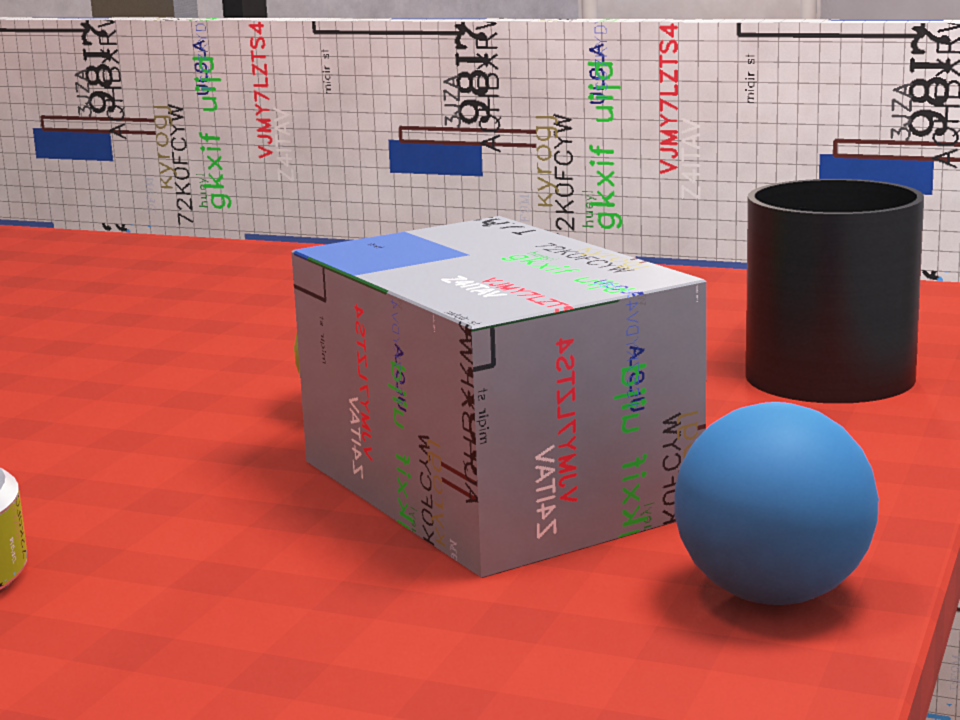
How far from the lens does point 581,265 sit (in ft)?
2.045

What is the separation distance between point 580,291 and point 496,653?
0.138 m

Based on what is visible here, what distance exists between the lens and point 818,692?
1.612 ft

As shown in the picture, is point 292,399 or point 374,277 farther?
point 292,399

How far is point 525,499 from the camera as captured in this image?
0.577 metres

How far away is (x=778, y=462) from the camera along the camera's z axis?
0.516 meters

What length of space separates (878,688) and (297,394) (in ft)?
1.195

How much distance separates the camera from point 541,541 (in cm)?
58.6

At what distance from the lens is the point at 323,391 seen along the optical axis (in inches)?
26.12

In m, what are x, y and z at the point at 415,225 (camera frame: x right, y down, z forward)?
(-0.051, -0.106, 1.301)

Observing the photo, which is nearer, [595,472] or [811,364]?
[595,472]

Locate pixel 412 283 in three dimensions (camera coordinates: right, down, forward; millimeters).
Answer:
(-25, -28, 606)

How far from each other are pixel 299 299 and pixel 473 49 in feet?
2.013

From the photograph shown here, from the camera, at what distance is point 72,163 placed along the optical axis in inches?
55.41

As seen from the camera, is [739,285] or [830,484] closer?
[830,484]

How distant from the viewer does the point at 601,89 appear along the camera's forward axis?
3.974 feet

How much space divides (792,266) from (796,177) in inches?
18.21

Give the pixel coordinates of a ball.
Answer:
[776,503]
